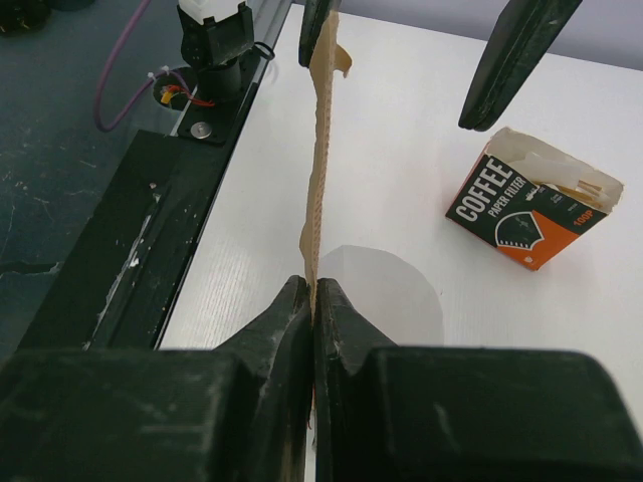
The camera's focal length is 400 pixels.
Of the point at (408, 236) and the point at (595, 60), the camera is farther from the point at (595, 60).
Between the point at (382, 377) and the point at (348, 171), the more distant from the lens is the point at (348, 171).
Of the point at (528, 58) and the point at (465, 91), nearest the camera position is the point at (528, 58).
Relative to the camera, the point at (432, 332) sits at a depth of 10.3 inches.
Going straight from the point at (408, 236) to the point at (465, 91) covers 11.7 inches.
The actual distance between the point at (348, 171) and the point at (595, 60) is close to 21.7 inches.
The estimated distance from the point at (382, 377) to the point at (432, 332) is 9.7 inches.
